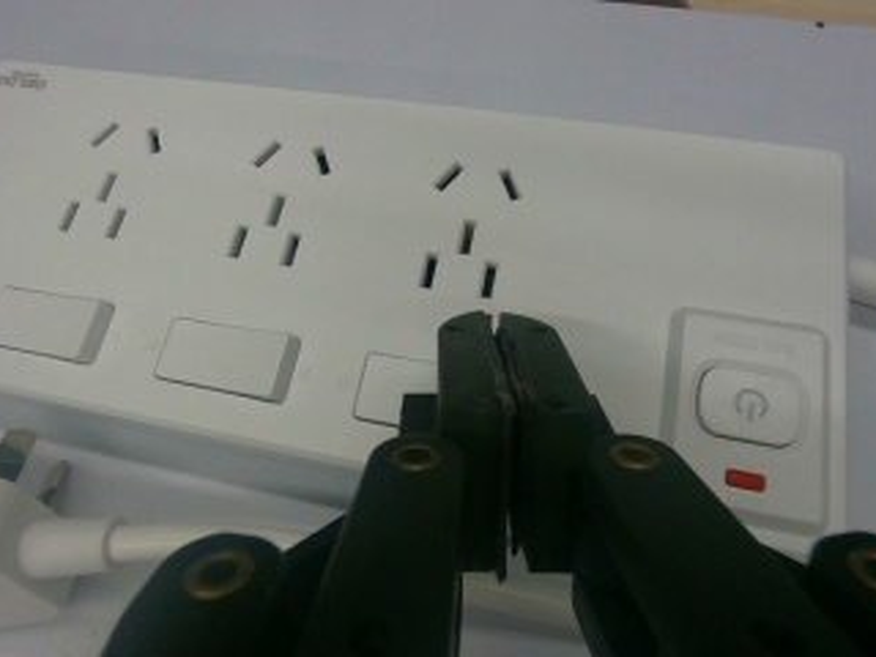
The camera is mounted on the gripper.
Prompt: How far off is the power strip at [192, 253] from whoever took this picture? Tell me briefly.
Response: About 13.3 centimeters from the camera.

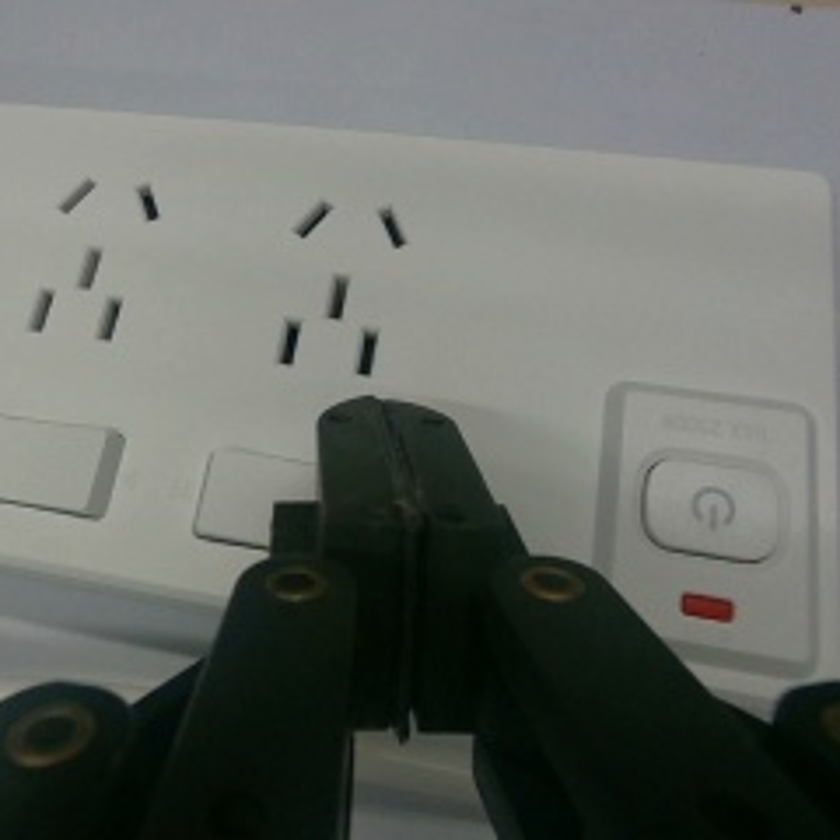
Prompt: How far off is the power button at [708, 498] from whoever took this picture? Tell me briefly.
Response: About 10.6 centimeters from the camera.

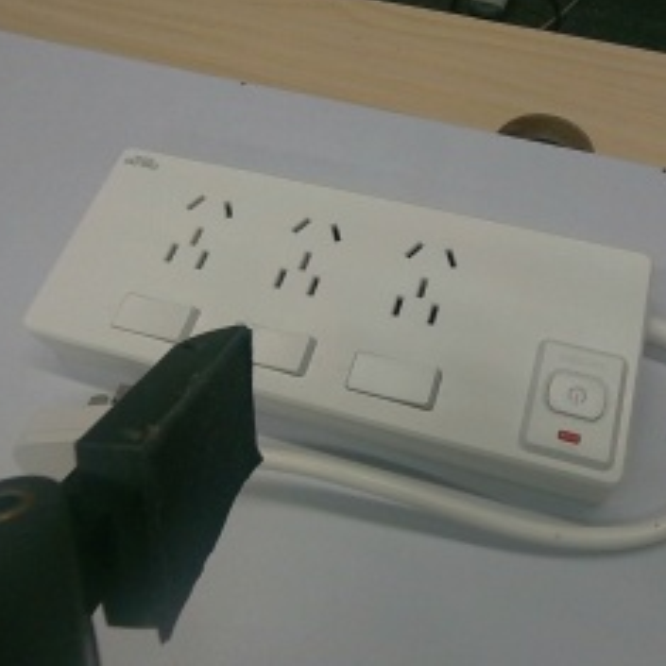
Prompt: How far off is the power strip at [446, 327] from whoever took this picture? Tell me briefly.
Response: About 20.9 centimeters from the camera.

